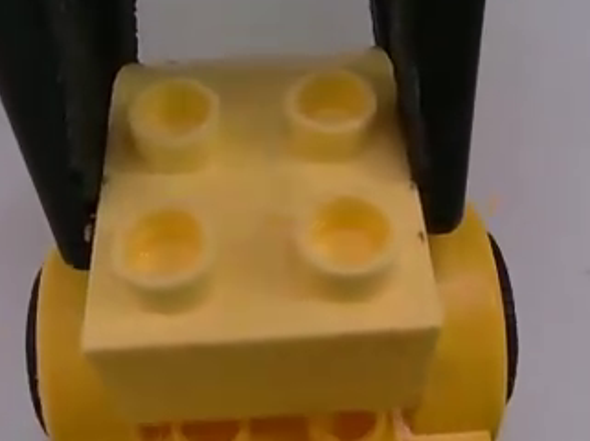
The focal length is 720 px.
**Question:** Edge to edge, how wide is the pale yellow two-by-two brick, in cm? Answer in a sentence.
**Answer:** That'd be about 3.2 cm.

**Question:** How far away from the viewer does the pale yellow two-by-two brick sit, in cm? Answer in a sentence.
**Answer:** I'd say 7.3 cm.

